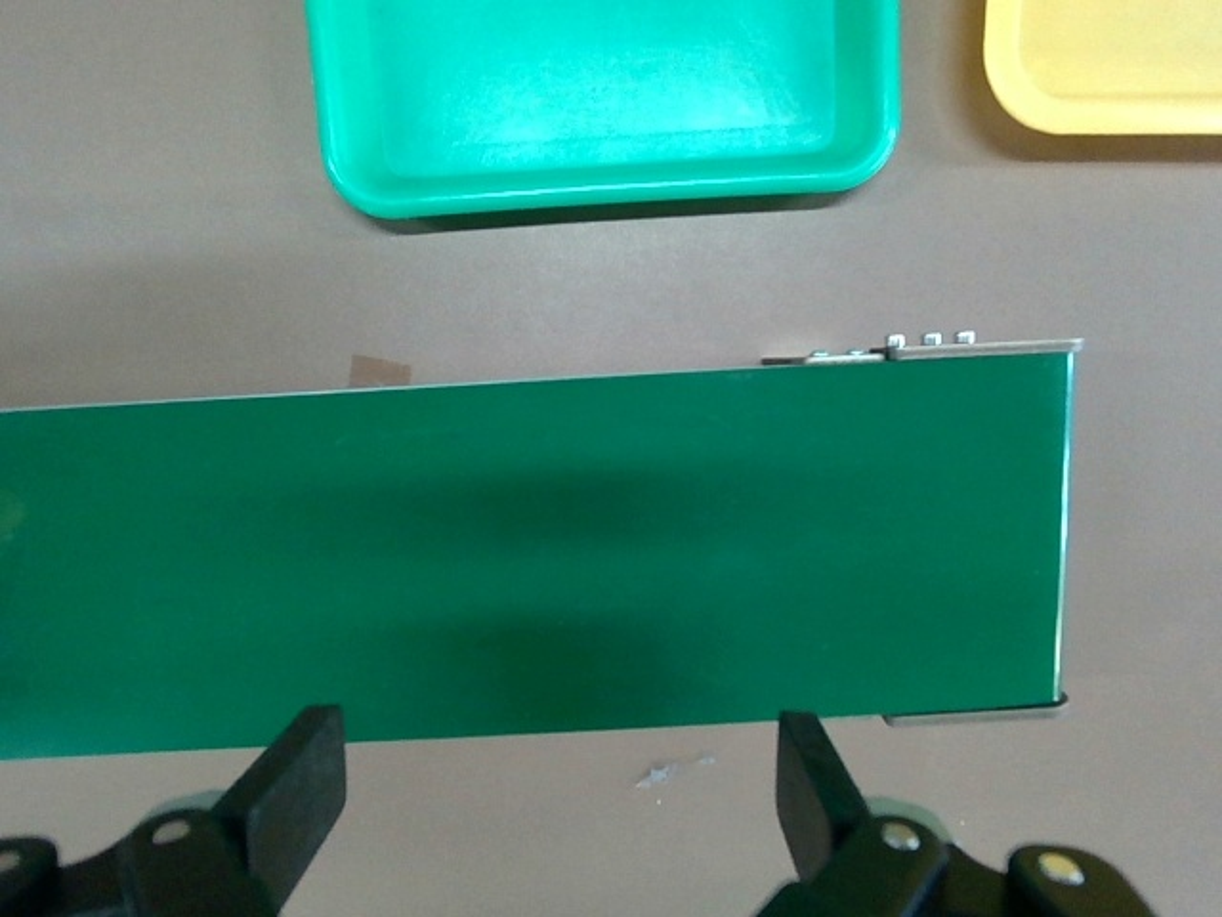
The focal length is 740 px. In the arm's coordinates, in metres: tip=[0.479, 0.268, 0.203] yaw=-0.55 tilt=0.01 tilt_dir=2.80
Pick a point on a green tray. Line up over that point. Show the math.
Green tray: at (461, 106)
Where the gripper would land: (588, 568)
Gap right in the picture ≈ -0.058 m
Gap up in the picture ≈ 0.202 m
Picture right, in the arm's axes = (cos(yaw), sin(yaw)) = (cos(-0.55), sin(-0.55)) = (0.853, -0.523)
Picture up, in the arm's axes = (-sin(yaw), cos(yaw)) = (0.523, 0.853)
Move = gap right × picture right + gap up × picture up = -0.058 × (0.853, -0.523) + 0.202 × (0.523, 0.853) = (0.056, 0.203) m
Target = tip + move = (0.479, 0.268) + (0.056, 0.203) = (0.535, 0.471) m
Distance to move = √(0.056² + 0.203²) = 0.211 m
Lined up before moving (within 0.02 m)? 0.211 ≥ 0.02, so no
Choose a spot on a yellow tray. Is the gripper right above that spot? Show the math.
Yellow tray: at (1075, 65)
Where the gripper would land: (588, 568)
Gap right in the picture ≈ 0.225 m
Gap up in the picture ≈ 0.218 m
Picture right, in the arm's axes = (cos(yaw), sin(yaw)) = (cos(-0.55), sin(-0.55)) = (0.853, -0.523)
Picture up, in the arm's axes = (-sin(yaw), cos(yaw)) = (0.523, 0.853)
Move = gap right × picture right + gap up × picture up = 0.225 × (0.853, -0.523) + 0.218 × (0.523, 0.853) = (0.306, 0.068) m
Target = tip + move = (0.479, 0.268) + (0.306, 0.068) = (0.785, 0.336) m
Distance to move = √(0.306² + 0.068²) = 0.313 m
Lined up (within 0.02 m)? 0.313 ≥ 0.02, so no
